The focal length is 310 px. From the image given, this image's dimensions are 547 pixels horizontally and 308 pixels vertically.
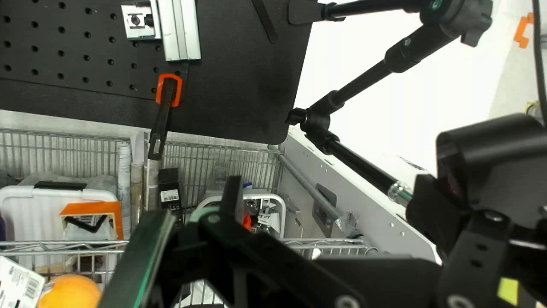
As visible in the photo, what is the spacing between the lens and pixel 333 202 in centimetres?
80.9

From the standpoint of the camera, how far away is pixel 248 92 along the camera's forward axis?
1.388ft

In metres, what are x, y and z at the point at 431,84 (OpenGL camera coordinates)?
(0.709, 0.313, -1.400)

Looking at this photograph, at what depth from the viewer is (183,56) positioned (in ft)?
1.151

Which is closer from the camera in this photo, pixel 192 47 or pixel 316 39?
pixel 192 47

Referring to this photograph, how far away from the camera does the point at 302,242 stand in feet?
1.997

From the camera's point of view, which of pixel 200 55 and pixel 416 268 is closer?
pixel 416 268

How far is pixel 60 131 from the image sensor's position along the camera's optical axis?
99.0 cm

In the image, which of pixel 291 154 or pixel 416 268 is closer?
pixel 416 268

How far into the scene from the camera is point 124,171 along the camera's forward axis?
1.018 meters

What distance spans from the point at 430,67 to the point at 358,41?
0.445 meters

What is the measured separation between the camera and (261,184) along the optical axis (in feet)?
4.006

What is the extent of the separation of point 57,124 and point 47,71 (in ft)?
2.614

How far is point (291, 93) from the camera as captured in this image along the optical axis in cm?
44.1

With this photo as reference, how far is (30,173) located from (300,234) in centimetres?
87.7

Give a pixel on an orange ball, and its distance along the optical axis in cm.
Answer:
[70, 293], 44.3 cm

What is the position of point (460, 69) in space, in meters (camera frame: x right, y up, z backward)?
(0.865, 0.387, -1.441)

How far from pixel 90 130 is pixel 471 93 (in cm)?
160.7
